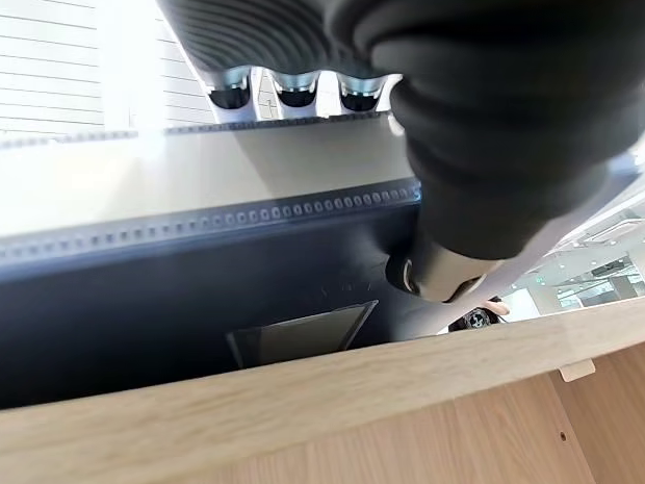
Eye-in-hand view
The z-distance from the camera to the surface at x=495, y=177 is 6 cm.
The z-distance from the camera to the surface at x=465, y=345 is 10 cm.
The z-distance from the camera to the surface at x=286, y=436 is 7 cm.
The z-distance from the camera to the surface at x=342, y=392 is 8 cm.
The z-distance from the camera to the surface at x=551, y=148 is 5 cm.
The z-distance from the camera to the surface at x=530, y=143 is 5 cm.
